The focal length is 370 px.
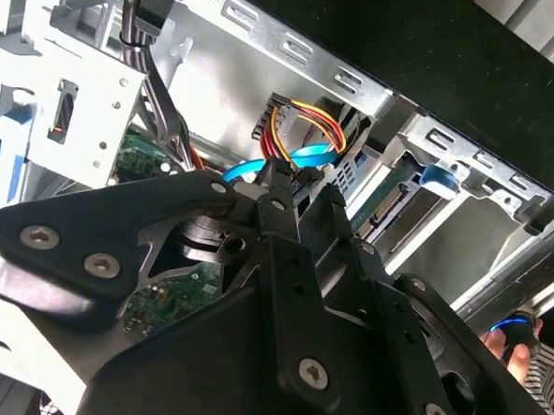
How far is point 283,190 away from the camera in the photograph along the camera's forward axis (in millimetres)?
131

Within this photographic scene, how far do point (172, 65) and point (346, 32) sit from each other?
0.150 m

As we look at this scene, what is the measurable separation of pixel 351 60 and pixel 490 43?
0.155 ft

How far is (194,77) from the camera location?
30.3 centimetres

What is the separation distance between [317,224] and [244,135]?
208 millimetres

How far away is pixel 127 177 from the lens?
1.069ft

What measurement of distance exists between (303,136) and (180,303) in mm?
238

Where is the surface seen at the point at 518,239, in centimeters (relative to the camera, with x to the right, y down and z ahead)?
(12.5, 1.7, 19.1)

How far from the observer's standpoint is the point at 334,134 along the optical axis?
0.734 feet

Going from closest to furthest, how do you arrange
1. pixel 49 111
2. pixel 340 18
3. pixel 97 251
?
pixel 97 251
pixel 340 18
pixel 49 111

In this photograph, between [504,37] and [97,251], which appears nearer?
[97,251]

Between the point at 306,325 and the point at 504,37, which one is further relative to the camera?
the point at 504,37

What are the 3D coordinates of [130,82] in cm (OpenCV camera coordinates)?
(-5.7, -4.9, 14.5)

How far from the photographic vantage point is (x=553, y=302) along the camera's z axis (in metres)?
0.453

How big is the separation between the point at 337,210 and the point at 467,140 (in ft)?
0.207

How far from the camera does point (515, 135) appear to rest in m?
0.145

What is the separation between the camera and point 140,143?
12.42 inches

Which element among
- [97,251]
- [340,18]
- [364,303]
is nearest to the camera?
[97,251]

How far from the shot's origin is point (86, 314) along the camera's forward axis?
6.4cm

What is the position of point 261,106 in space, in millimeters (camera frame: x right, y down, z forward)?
(-14, -86, 316)

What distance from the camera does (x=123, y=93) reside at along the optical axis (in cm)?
14.7

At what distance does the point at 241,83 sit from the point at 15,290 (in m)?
0.270

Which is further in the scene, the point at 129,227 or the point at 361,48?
the point at 361,48
